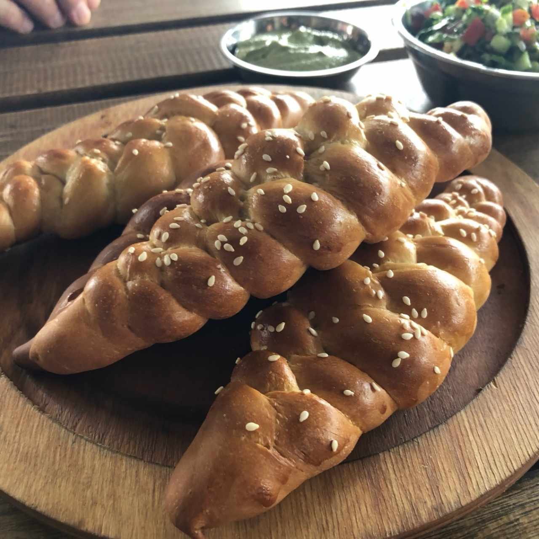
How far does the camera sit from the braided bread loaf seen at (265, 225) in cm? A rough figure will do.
Its depth is about 33 centimeters.

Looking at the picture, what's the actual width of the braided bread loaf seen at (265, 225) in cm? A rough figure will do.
My estimate is 6 centimeters.

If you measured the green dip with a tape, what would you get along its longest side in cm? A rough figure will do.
I make the green dip about 9 centimeters.

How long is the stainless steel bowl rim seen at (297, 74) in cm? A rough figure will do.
I'd say 11 centimeters.

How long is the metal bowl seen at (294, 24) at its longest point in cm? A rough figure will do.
Estimated 11 centimeters.

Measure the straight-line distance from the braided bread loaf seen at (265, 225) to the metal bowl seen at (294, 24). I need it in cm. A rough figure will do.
Roughly 29 centimeters in a straight line.

